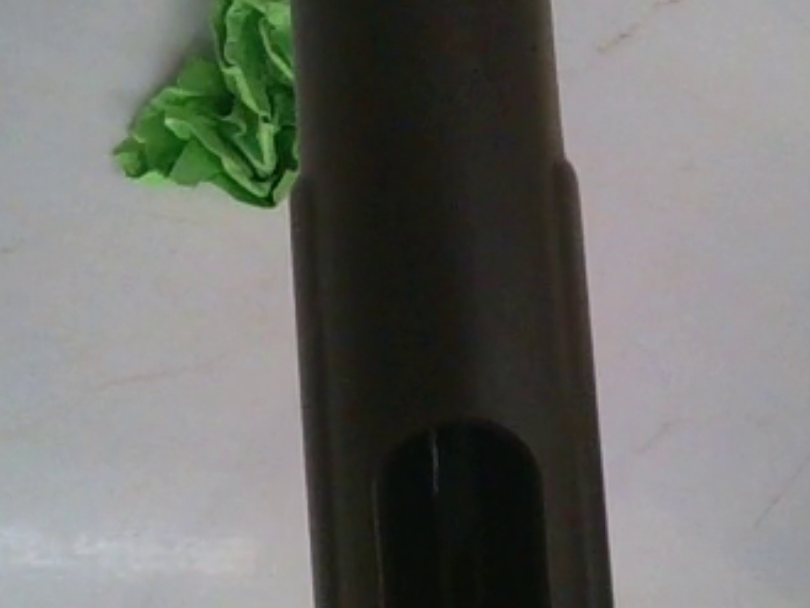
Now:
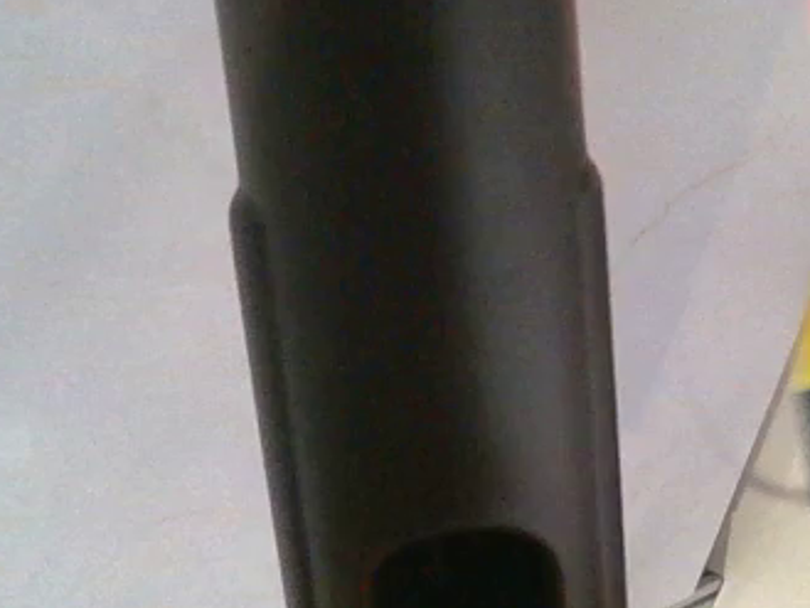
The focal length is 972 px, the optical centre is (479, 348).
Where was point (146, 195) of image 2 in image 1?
hidden
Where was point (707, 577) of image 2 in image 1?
out of view
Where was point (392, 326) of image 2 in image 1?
moved
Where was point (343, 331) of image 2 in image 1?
moved
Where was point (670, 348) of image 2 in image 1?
out of view
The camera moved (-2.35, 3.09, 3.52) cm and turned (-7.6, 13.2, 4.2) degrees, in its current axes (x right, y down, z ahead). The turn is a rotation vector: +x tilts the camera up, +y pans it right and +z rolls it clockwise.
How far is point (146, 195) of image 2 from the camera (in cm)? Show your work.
In image 1: hidden, so can't triangulate
Depth by eye ≈ 25.9 cm
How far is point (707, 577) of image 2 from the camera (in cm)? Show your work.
In image 1: out of view, so can't triangulate
Depth by eye ≈ 79.3 cm
